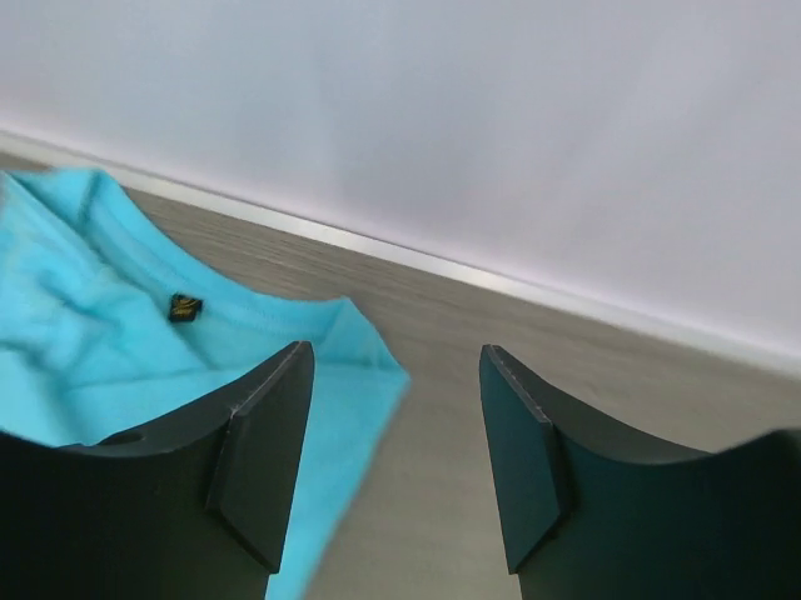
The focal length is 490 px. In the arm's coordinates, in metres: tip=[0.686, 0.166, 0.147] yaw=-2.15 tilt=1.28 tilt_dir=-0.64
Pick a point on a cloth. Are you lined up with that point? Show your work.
Cloth: at (95, 361)
Where the gripper would land, going straight down: (350, 419)
Error right in the image ~ -0.128 m
Error up in the image ~ 0.022 m
Image right, in the arm's axes = (cos(yaw), sin(yaw)) = (cos(-2.15), sin(-2.15)) = (-0.547, -0.837)
Image up, in the arm's axes = (-sin(yaw), cos(yaw)) = (0.837, -0.547)
Move = error right * image right + error up * image up = -0.128 * (-0.547, -0.837) + 0.022 * (0.837, -0.547) = (0.088, 0.095) m
Target = tip + move = (0.686, 0.166) + (0.088, 0.095) = (0.774, 0.261) m
Length of the move = sqrt(0.088**2 + 0.095**2) = 0.129 m
Lined up (within 0.02 m)? 0.129 >= 0.02, so no
